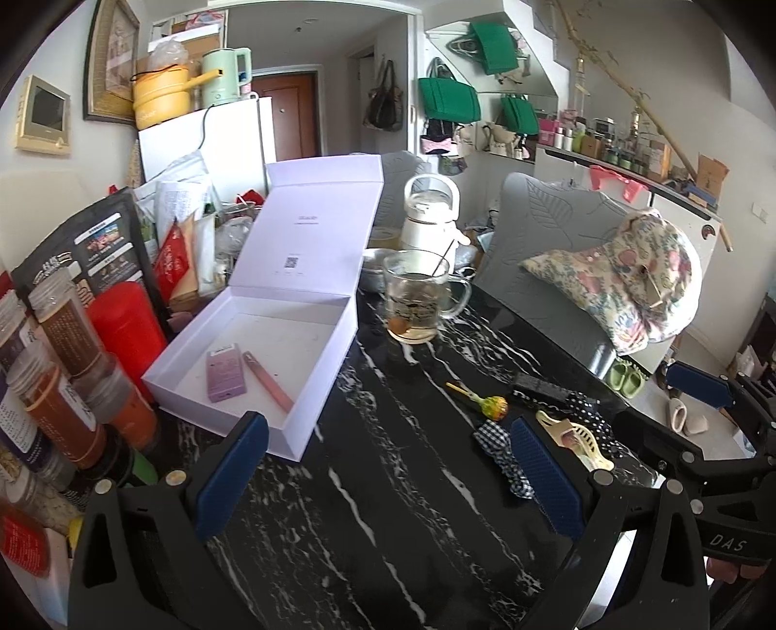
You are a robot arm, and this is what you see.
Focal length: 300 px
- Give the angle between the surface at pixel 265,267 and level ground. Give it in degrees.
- 34°
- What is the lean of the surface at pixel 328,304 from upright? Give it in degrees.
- 0°
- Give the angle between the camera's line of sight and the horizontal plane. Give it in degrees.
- 35°
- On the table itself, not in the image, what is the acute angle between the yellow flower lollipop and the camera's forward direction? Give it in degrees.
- 56°
